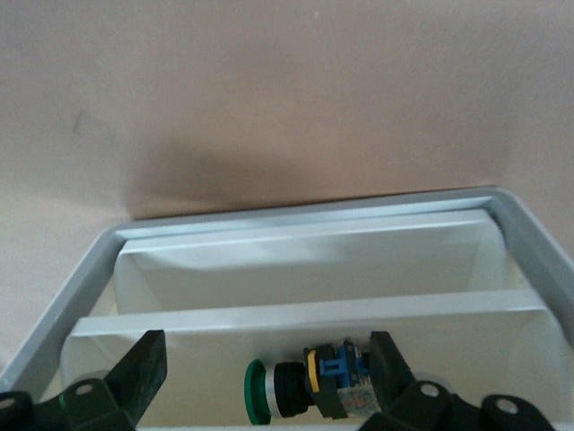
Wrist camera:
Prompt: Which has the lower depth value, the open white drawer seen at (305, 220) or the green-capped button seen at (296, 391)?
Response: the green-capped button

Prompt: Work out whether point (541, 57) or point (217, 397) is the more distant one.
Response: point (217, 397)

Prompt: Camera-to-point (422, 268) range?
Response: 25.0 centimetres

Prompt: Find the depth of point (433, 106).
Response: 19.6 centimetres

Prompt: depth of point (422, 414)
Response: 9.3 centimetres

